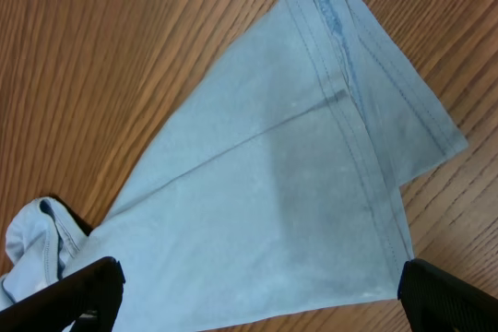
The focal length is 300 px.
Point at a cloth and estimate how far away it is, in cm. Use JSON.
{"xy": [252, 231], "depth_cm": 24.8}
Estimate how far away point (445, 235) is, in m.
0.21
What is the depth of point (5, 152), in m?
0.29
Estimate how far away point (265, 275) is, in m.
0.26
